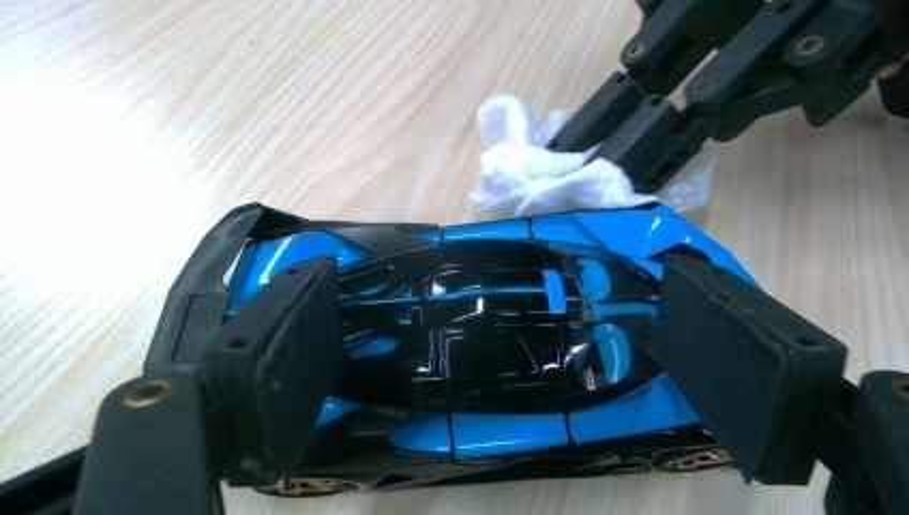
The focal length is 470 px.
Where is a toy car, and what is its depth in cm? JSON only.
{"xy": [502, 383], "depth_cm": 9.4}
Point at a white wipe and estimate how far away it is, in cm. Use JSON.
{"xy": [539, 181], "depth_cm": 13.3}
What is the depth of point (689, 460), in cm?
9.8
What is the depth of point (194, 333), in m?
0.104
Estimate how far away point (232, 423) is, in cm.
6.2
